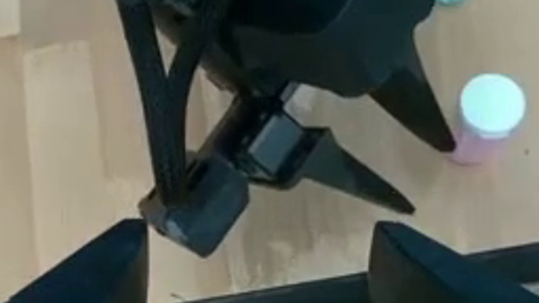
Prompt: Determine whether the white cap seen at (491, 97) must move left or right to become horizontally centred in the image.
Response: Left

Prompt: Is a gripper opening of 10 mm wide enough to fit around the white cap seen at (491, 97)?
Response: Nope

